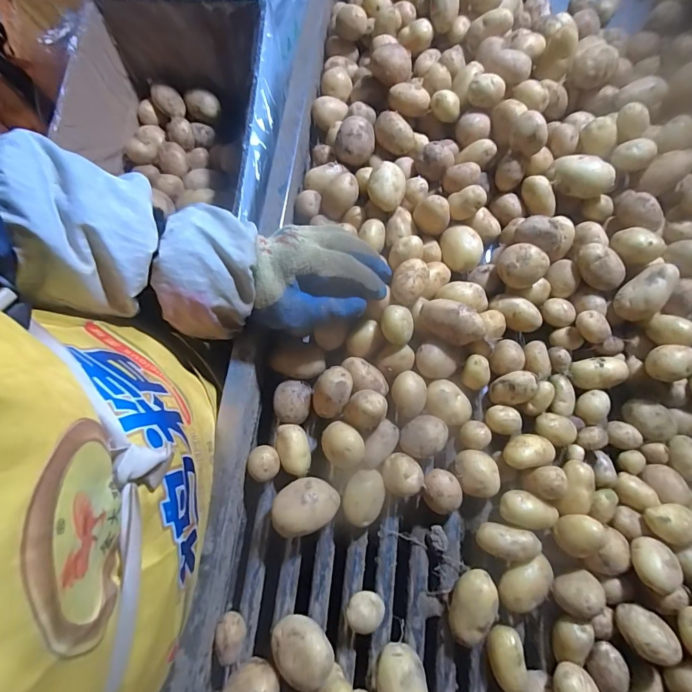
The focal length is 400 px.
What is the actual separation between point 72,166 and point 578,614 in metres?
0.544

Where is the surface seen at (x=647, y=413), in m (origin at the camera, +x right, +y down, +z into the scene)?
(0.307, 0.068, 0.400)

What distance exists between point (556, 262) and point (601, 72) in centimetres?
22.6

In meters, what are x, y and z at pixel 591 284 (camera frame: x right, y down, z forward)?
(0.266, -0.067, 0.426)

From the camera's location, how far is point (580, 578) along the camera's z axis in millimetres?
355

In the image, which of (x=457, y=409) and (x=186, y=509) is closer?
(x=186, y=509)

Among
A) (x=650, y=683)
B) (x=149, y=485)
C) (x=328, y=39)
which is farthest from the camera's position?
(x=328, y=39)

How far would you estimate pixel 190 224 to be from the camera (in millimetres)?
333

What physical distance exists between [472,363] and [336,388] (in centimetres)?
14.5

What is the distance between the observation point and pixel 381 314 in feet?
1.359

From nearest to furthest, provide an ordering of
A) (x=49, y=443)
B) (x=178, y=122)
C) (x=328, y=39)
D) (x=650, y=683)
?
(x=49, y=443)
(x=650, y=683)
(x=328, y=39)
(x=178, y=122)

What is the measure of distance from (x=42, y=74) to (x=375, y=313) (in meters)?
0.712

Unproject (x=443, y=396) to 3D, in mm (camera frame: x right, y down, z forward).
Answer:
(100, 51, 408)

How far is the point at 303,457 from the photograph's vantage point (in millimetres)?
393

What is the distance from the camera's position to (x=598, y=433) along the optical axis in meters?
0.404

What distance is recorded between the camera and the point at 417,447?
387 mm

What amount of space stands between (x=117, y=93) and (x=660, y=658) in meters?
0.916

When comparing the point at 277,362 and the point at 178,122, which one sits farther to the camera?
the point at 178,122

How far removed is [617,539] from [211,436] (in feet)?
1.247

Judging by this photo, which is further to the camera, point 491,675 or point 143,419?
point 491,675

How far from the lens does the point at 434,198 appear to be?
43.7cm

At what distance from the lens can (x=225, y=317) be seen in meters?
0.351

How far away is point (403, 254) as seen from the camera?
43.2 cm
